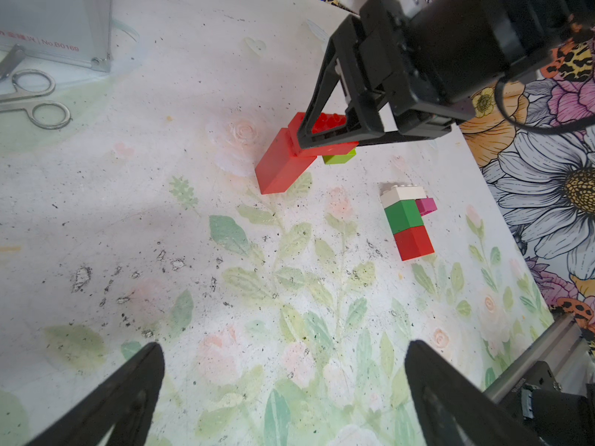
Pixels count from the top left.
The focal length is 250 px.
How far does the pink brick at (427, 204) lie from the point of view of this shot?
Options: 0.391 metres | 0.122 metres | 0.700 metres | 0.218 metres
0.391 metres
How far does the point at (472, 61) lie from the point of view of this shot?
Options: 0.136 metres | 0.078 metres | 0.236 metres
0.136 metres
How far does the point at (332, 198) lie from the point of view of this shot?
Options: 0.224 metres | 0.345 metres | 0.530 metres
0.345 metres
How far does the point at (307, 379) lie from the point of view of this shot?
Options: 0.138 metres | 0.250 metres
0.250 metres
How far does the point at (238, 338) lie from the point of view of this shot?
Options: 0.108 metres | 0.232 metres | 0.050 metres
0.232 metres
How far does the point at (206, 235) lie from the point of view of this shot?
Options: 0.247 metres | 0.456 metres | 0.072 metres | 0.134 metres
0.247 metres
